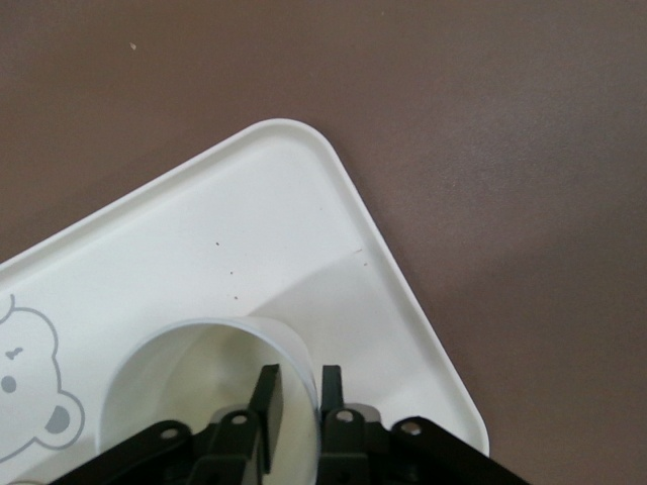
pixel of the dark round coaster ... Dark round coaster not visible.
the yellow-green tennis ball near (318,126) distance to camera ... No yellow-green tennis ball in view.
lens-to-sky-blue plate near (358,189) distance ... Sky-blue plate not found.
